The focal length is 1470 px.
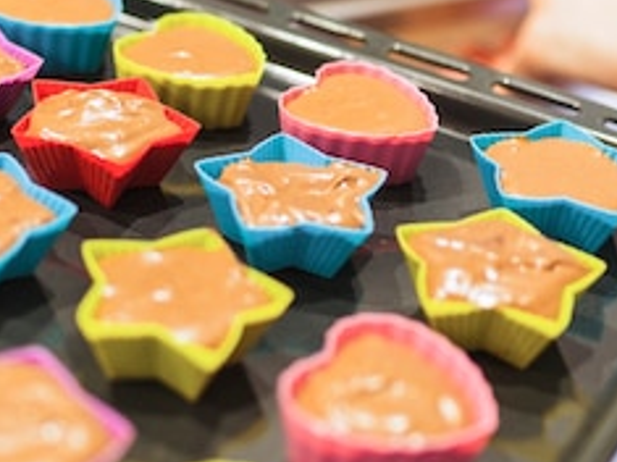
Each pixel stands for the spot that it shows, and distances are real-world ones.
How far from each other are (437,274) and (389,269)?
0.04 m

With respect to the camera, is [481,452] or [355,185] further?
[355,185]

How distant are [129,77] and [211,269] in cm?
16

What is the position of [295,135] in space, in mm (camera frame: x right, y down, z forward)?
(-7, -46, 704)

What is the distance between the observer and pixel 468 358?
23.0 inches

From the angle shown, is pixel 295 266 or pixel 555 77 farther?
pixel 555 77

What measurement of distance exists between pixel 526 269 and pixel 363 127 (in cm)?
13

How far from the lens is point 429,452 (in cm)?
50

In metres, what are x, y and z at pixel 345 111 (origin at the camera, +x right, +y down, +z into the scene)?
(0.02, -0.06, 0.71)

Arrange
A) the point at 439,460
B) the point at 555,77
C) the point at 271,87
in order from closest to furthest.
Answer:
the point at 439,460
the point at 271,87
the point at 555,77

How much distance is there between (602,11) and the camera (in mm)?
938

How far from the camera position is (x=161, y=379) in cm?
56

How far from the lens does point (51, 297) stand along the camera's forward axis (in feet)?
1.96

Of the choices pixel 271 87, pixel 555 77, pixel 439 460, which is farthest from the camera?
pixel 555 77

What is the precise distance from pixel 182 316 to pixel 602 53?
46 cm

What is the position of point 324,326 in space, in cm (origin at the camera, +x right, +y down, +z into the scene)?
(1, 4, 60)

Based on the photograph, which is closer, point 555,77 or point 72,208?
point 72,208

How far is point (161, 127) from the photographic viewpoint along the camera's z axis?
657 millimetres

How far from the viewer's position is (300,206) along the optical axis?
0.62 m

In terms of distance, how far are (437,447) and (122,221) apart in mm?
207

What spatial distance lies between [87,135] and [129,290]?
0.10 metres

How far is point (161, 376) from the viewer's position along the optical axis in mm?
557

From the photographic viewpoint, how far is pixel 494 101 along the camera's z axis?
74cm
